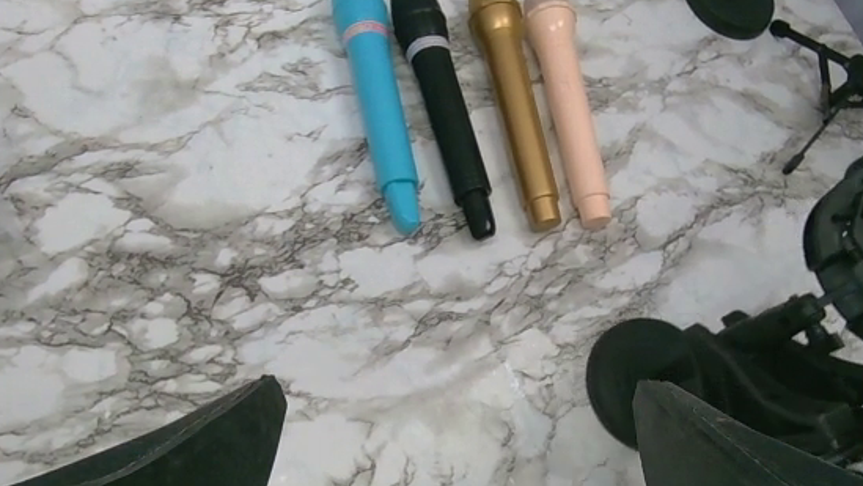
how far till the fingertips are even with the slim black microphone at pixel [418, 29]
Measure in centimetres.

42.9 cm

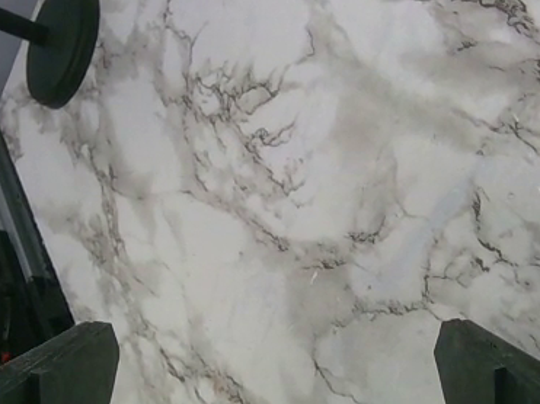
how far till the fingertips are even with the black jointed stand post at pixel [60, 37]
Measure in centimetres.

35.7 cm

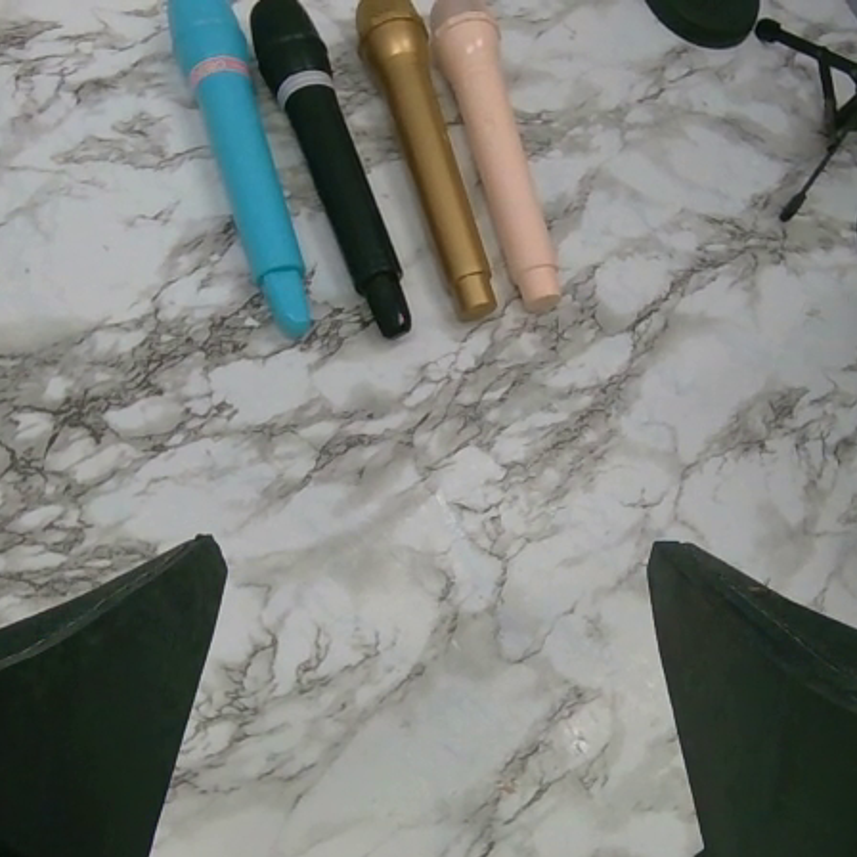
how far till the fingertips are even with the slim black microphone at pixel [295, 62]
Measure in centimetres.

41.1 cm

